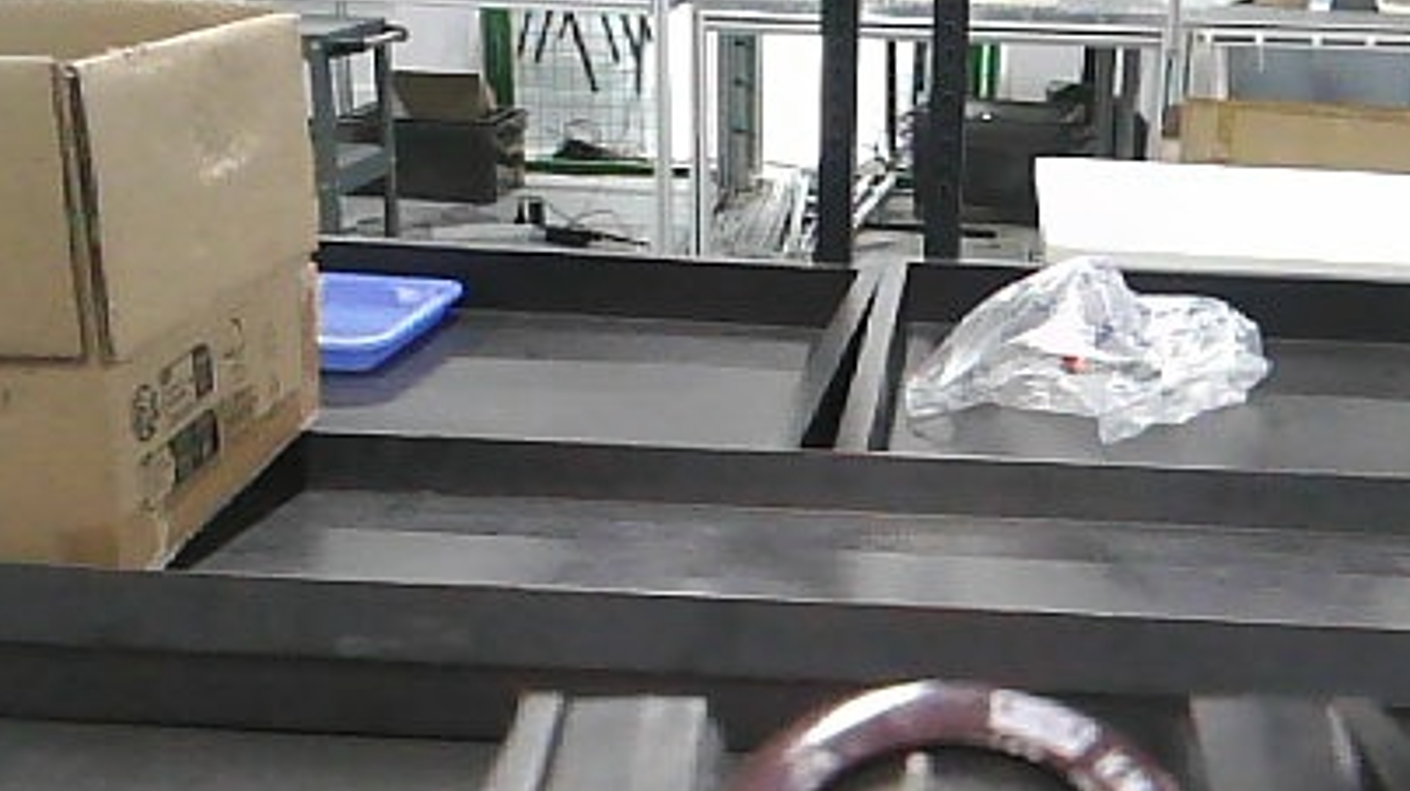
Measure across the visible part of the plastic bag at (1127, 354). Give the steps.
True span ≈ 29.6 cm
Endpoints: (956, 332), (1268, 373)
Span in pixels = √((1268 - 956)² + (373 - 332)²) = 315 px
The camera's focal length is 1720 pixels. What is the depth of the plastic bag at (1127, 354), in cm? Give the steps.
Distance from the camera = focal length × true span / span in pixels = 1720 × 29.6 / 315 = 161.6 cm
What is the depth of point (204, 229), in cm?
86.7
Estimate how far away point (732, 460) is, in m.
1.033
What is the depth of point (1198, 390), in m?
1.503
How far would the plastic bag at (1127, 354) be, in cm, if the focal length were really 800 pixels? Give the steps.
Distance from the camera = focal length × true span / span in pixels = 800 × 29.6 / 315 = 75.2 cm
